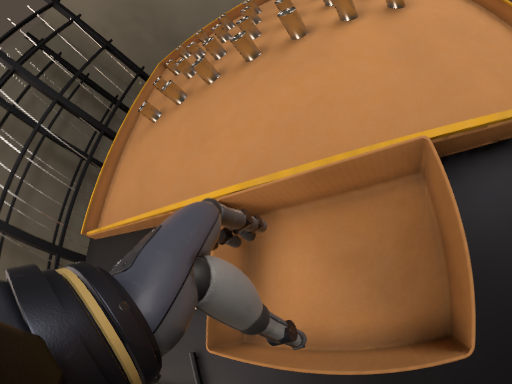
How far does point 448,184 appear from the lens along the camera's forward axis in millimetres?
156

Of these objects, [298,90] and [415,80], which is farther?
[298,90]

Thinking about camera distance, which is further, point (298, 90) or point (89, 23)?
point (89, 23)

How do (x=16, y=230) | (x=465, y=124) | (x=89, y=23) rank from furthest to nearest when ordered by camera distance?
1. (x=89, y=23)
2. (x=16, y=230)
3. (x=465, y=124)

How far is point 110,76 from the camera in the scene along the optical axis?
227.7 cm

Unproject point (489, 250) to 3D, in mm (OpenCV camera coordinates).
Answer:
(320, 80, 161)

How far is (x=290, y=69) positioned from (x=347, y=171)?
1.412ft

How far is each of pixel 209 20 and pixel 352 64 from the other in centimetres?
225.0

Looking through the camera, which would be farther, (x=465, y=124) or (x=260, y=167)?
(x=260, y=167)

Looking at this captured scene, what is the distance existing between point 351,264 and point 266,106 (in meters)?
0.422

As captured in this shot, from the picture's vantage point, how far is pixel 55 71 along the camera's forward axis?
4.960 ft

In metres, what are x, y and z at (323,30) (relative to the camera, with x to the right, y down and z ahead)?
(0.227, -0.542, 0.556)

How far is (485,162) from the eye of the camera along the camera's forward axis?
199 mm

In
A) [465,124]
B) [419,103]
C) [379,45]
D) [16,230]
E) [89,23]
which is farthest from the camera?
[89,23]

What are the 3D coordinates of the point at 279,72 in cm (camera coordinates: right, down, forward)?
(6.9, -35.1, 56.3)

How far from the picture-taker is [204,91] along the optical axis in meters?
0.786

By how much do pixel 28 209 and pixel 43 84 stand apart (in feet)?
3.907

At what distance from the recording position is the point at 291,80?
516 millimetres

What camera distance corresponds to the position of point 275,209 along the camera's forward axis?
37.1cm

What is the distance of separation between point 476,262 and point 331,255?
223 mm

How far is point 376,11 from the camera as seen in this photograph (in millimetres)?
467

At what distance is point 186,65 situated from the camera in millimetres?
922

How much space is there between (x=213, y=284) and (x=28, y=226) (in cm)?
242.5
